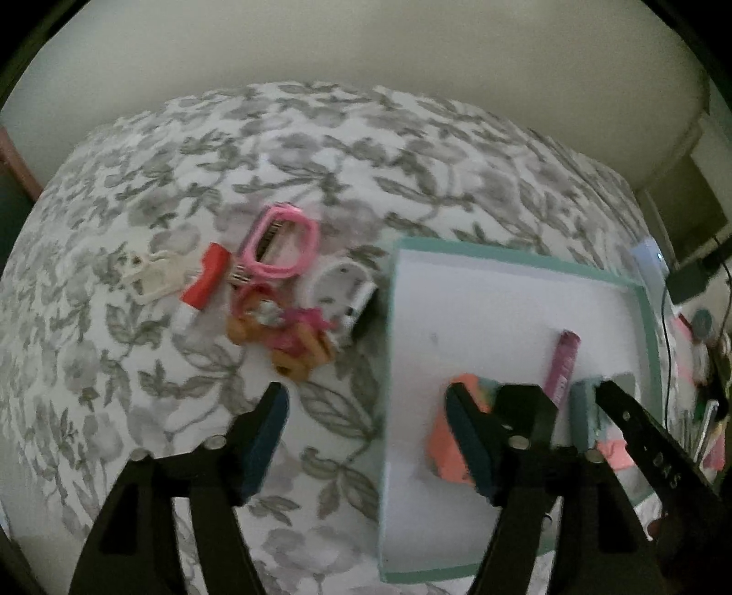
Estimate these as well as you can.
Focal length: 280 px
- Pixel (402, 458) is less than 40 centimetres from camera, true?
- Yep
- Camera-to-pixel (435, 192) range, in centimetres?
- 24.1 centimetres
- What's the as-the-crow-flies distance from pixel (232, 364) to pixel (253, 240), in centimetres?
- 8.9 centimetres
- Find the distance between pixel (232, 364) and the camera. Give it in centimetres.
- 18.5 centimetres
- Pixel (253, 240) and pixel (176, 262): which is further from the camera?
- Pixel (176, 262)
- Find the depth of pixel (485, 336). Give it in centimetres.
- 19.8 centimetres
